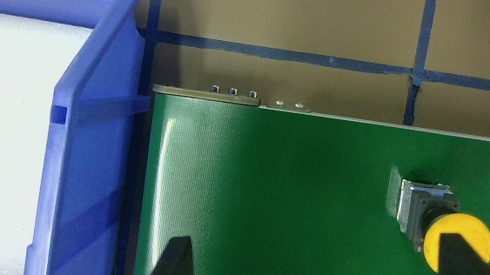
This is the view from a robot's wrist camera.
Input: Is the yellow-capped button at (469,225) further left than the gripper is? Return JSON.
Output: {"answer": false}
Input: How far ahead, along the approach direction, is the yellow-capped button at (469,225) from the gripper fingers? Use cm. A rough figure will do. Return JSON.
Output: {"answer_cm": 8}
